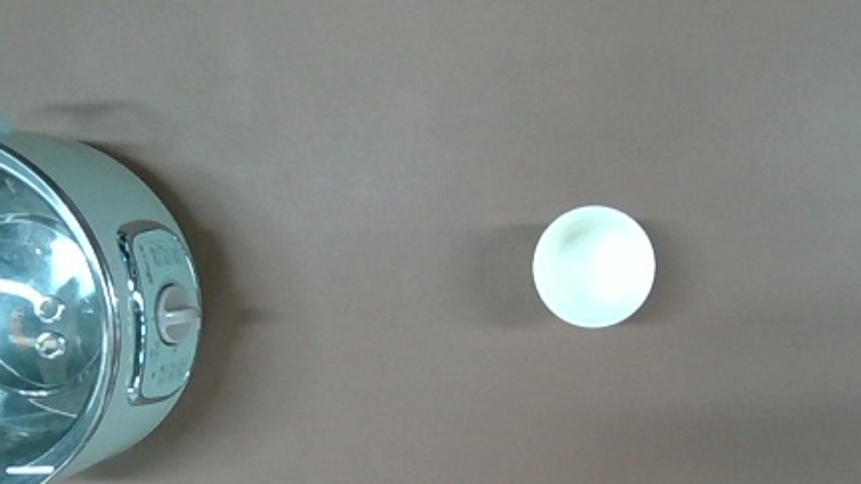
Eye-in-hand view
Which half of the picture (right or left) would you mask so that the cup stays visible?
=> left
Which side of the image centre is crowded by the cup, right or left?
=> right
